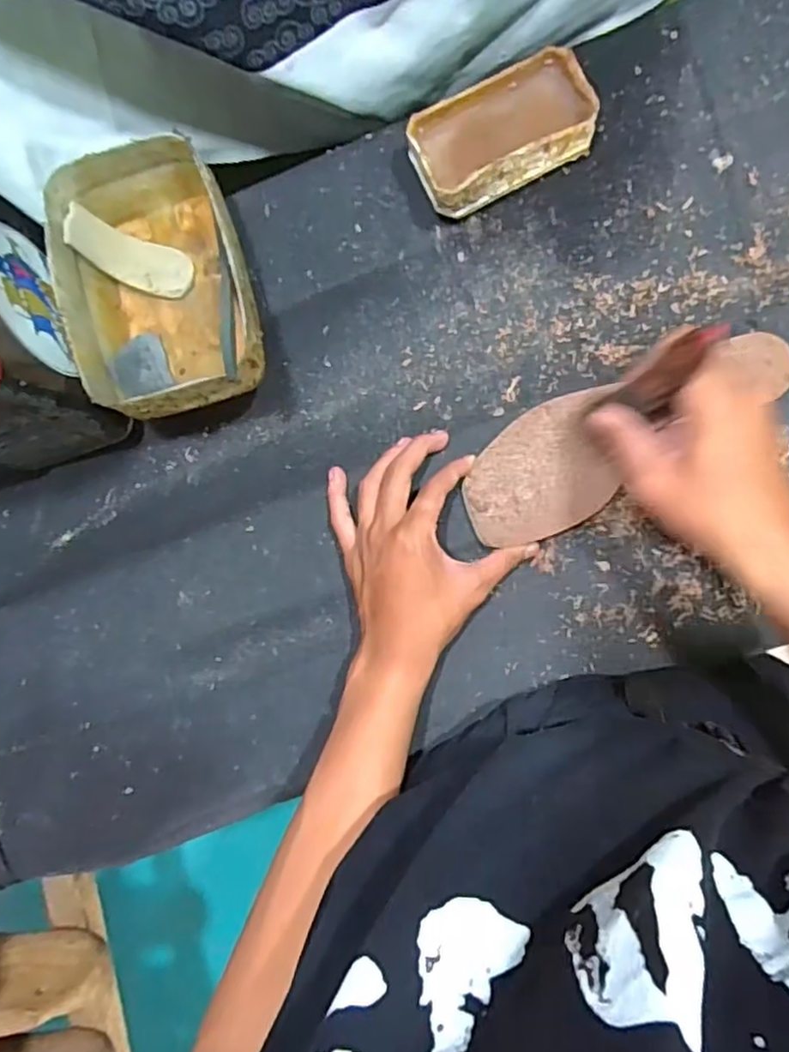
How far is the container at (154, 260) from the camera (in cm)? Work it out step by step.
Opposite edges: (111, 149), (189, 412)
Physical span ~ 20.0 cm
Span in pixels = sqrt((189 - 111)**2 + (412 - 149)**2) = 274 px
Focal length ~ 650 px
Distance = focal length * physical span / span in pixels = 650 * 20.0 / 274 = 47.4 cm
